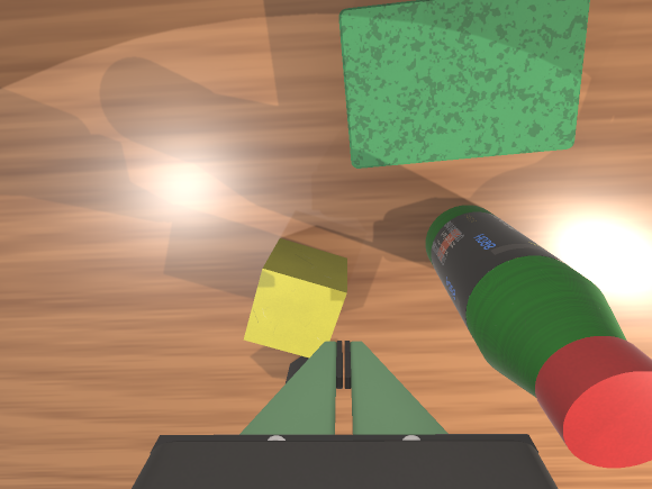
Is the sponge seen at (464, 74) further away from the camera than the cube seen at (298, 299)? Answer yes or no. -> no
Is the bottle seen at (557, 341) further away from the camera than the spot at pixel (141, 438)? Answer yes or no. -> no
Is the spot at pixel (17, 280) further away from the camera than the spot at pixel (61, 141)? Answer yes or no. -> yes
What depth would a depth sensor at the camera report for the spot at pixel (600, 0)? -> 14.8 centimetres
